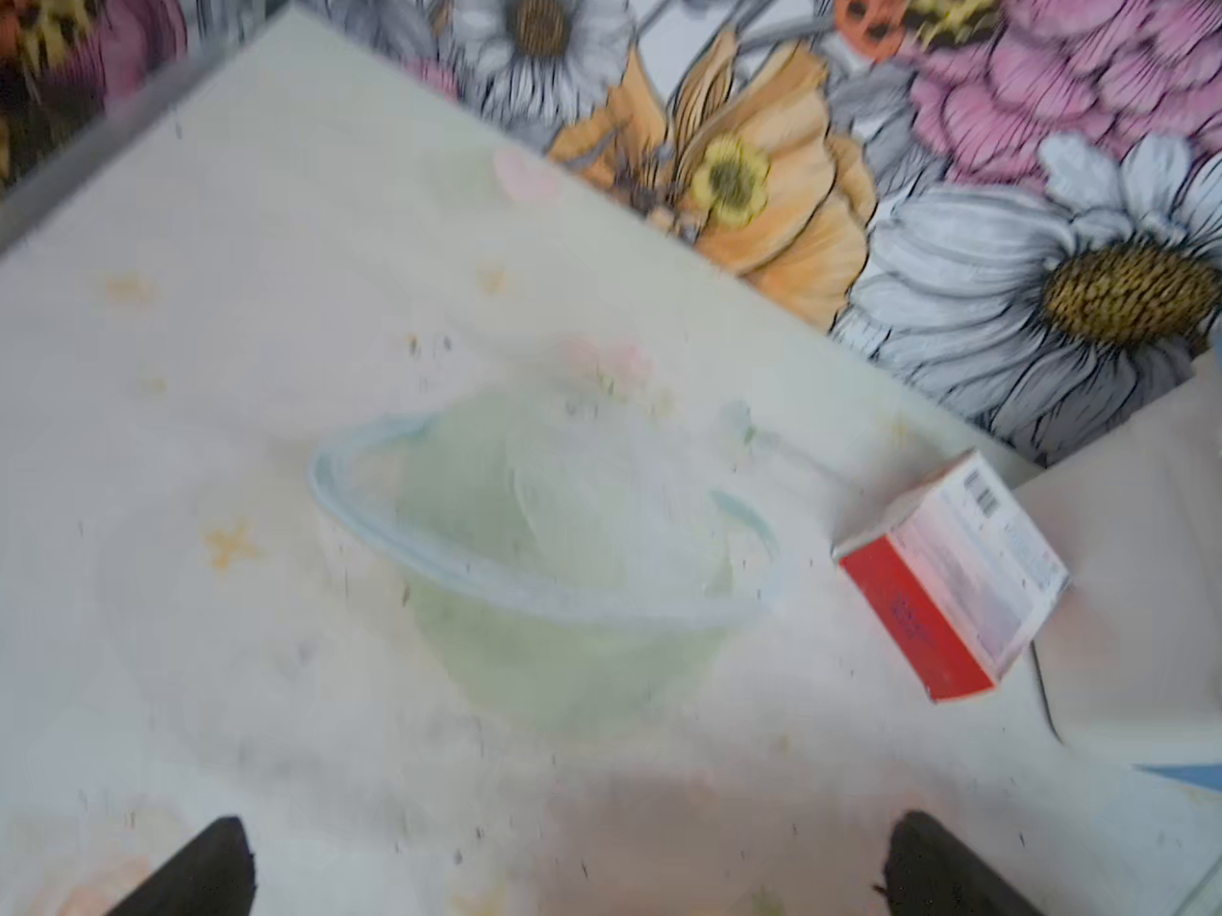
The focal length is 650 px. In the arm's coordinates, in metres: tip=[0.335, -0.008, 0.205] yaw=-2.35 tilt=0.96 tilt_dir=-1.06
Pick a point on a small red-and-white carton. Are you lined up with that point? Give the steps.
Small red-and-white carton: at (960, 574)
Where the gripper would land if lowered vertically: (399, 829)
Offset right in the picture ≈ 0.318 m
Offset up in the picture ≈ 0.130 m
Picture right, in the arm's axes = (cos(yaw), sin(yaw)) = (cos(-2.35), sin(-2.35)) = (-0.703, -0.711)
Picture up, in the arm's axes = (-sin(yaw), cos(yaw)) = (0.711, -0.703)
Move = offset right × picture right + offset up × picture up = 0.318 × (-0.703, -0.711) + 0.130 × (0.711, -0.703) = (-0.131, -0.317) m
Goal = tip + move = (0.335, -0.008) + (-0.131, -0.317) = (0.204, -0.325) m
Length of the move = √((-0.131)² + (-0.317)²) = 0.343 m
Lined up (within 0.02 m)? 0.343 ≥ 0.02, so no
